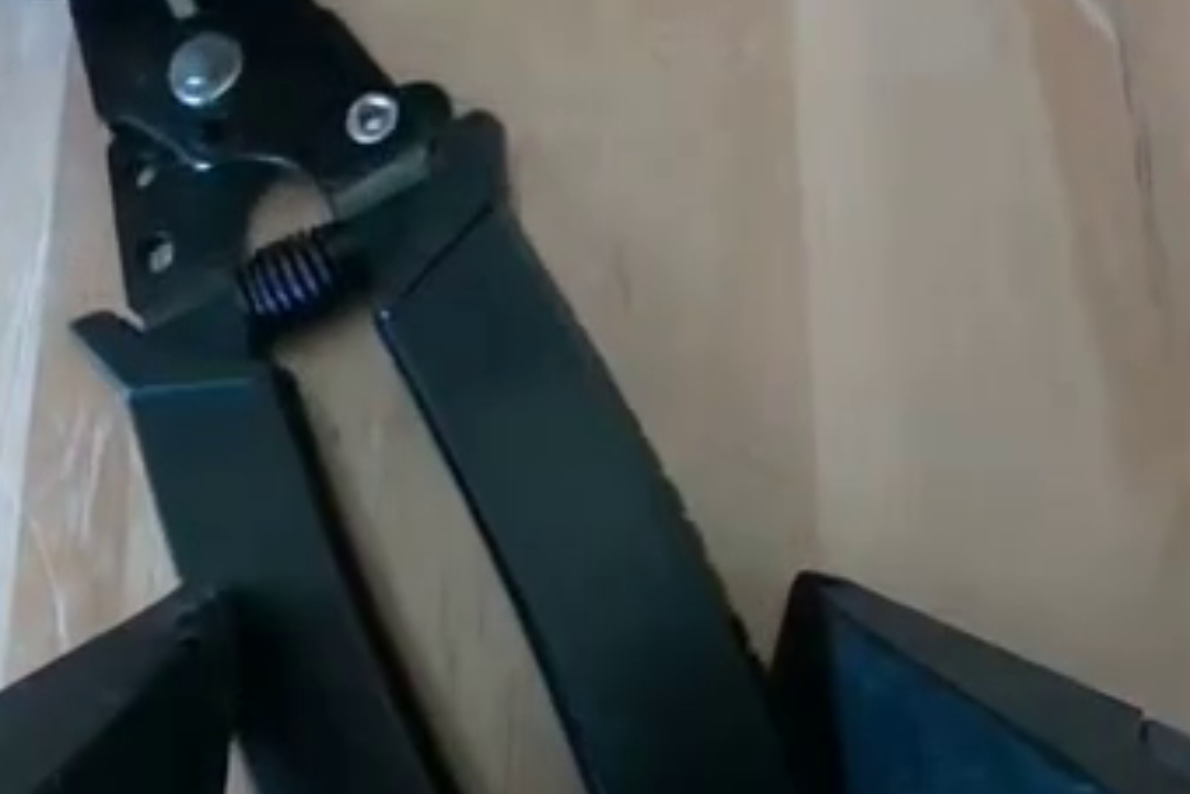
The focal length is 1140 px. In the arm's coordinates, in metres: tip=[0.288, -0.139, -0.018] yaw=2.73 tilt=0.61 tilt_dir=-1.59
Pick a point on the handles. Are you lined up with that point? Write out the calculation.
Handles: pixel (491, 494)
Going straight down, the gripper lands at: (535, 630)
Offset right in the picture ≈ 0.000 m
Offset up in the picture ≈ 0.011 m
Picture right, in the arm's axes = (cos(yaw), sin(yaw)) = (cos(2.73), sin(2.73)) = (-0.916, 0.400)
Picture up, in the arm's axes = (-sin(yaw), cos(yaw)) = (-0.400, -0.916)
Move = offset right × picture right + offset up × picture up = 0.000 × (-0.916, 0.400) + 0.011 × (-0.400, -0.916) = (-0.004, -0.010) m
Goal = tip + move = (0.288, -0.139) + (-0.004, -0.010) = (0.284, -0.149) m
Distance to move = √((-0.004)² + (-0.010)²) = 0.011 m
Lined up (within 0.02 m)? 0.011 < 0.02, so yes
